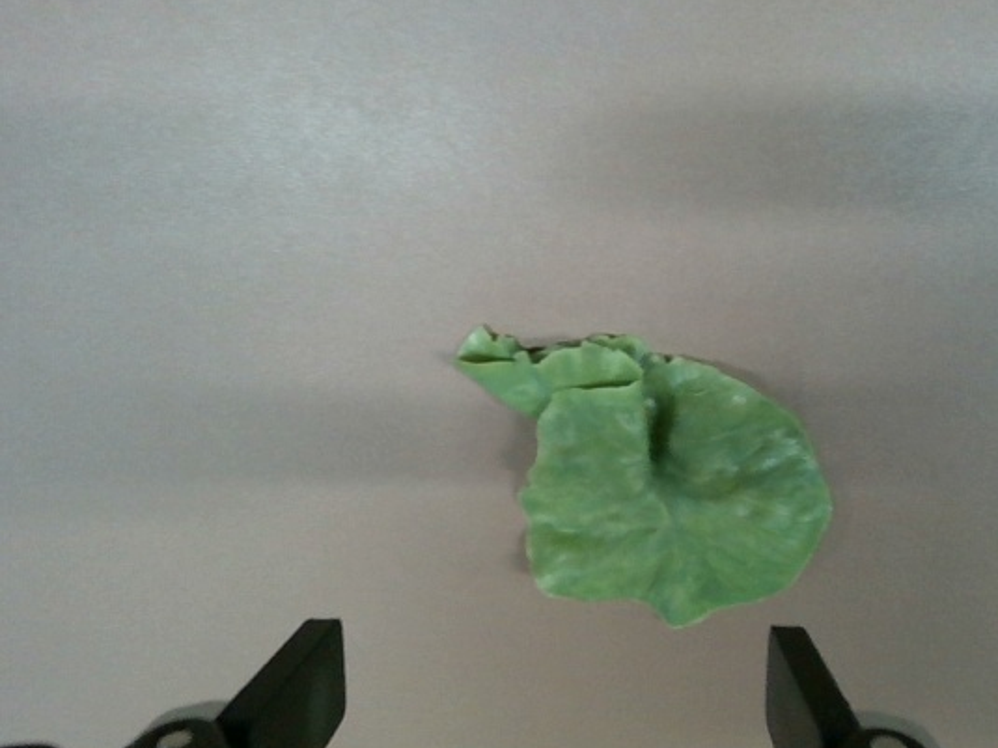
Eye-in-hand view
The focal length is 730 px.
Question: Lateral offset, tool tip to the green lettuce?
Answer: Right 4 centimetres

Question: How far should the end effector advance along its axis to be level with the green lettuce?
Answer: 10 centimetres

